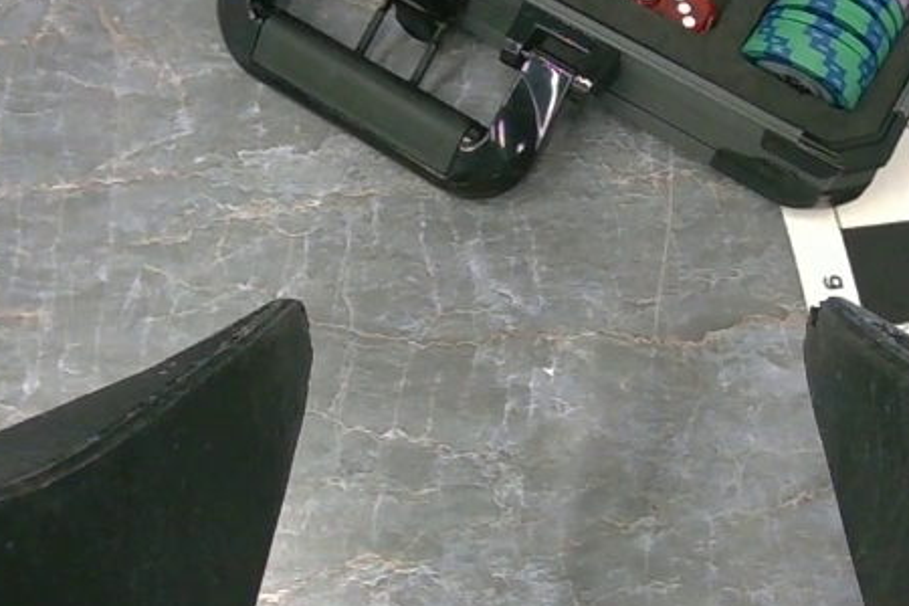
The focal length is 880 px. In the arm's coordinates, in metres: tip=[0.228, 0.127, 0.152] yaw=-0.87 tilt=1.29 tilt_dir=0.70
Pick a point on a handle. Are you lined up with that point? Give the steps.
Handle: at (471, 154)
Where the gripper would land if lowered vertically: (558, 444)
Error right in the image ≈ -0.030 m
Error up in the image ≈ 0.092 m
Image right, in the arm's axes = (cos(yaw), sin(yaw)) = (cos(-0.87), sin(-0.87)) = (0.645, -0.764)
Image up, in the arm's axes = (-sin(yaw), cos(yaw)) = (0.764, 0.645)
Move = error right × image right + error up × image up = -0.030 × (0.645, -0.764) + 0.092 × (0.764, 0.645) = (0.051, 0.082) m
New position = tip + move = (0.228, 0.127) + (0.051, 0.082) = (0.279, 0.209) m
Distance to move = √(0.051² + 0.082²) = 0.097 m
Lined up (within 0.02 m)? 0.097 ≥ 0.02, so no
